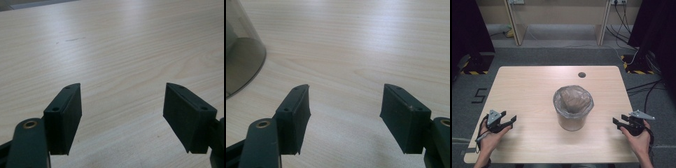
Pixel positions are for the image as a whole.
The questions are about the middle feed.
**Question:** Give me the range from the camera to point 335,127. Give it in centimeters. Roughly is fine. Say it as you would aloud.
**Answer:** Fifteen centimetres

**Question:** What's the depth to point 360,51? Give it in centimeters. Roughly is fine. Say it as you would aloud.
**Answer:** Twenty-one centimetres

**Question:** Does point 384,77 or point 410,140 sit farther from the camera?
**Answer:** Point 384,77

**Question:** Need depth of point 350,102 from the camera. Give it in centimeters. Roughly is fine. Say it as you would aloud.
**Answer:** Sixteen centimetres

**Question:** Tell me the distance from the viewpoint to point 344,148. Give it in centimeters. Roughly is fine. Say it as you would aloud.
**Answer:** Thirteen centimetres

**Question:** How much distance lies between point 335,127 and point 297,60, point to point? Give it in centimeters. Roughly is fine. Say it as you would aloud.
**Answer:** Eleven centimetres

